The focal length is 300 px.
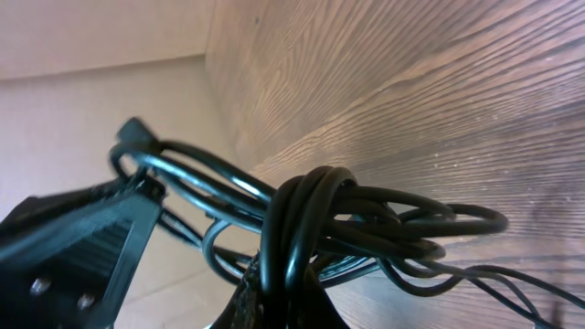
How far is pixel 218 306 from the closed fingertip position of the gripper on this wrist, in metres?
0.817

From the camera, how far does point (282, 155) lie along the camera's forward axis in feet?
1.975

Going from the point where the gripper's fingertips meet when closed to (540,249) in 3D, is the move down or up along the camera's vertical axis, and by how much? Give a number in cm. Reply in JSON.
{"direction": "down", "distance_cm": 3.0}

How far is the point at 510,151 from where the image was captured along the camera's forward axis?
21.7 cm

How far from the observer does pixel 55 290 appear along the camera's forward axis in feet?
0.448

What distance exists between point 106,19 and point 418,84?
0.653 metres

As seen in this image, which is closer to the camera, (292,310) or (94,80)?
(292,310)

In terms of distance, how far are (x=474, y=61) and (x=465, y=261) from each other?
0.607 ft

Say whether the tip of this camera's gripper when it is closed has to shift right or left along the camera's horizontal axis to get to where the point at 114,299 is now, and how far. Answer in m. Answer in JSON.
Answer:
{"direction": "left", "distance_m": 0.088}

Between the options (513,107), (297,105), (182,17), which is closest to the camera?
(513,107)

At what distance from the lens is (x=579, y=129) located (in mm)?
179

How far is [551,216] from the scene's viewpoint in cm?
20.6

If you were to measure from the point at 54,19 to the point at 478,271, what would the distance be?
2.601ft

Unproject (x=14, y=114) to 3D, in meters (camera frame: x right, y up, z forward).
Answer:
(-0.670, 0.118, 0.714)

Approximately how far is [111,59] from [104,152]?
24.0cm

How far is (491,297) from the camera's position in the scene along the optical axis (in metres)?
0.271

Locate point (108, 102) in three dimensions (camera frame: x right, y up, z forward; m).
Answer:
(-0.494, 0.164, 0.801)

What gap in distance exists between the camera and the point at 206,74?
92.8 centimetres

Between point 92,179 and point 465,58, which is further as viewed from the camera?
point 92,179

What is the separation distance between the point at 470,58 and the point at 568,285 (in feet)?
0.587

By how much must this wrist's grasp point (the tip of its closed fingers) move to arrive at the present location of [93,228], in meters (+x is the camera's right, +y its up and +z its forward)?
(-0.089, 0.005, 0.038)

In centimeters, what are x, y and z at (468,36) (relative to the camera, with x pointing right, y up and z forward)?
(13.2, 9.4, 21.8)

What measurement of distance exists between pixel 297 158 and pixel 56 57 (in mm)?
616

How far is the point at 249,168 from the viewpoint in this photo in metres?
0.846

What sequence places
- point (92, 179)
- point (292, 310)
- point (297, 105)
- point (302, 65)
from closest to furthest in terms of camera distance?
point (292, 310) < point (302, 65) < point (297, 105) < point (92, 179)

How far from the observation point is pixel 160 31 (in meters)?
0.717

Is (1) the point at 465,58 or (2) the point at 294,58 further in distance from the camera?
(2) the point at 294,58
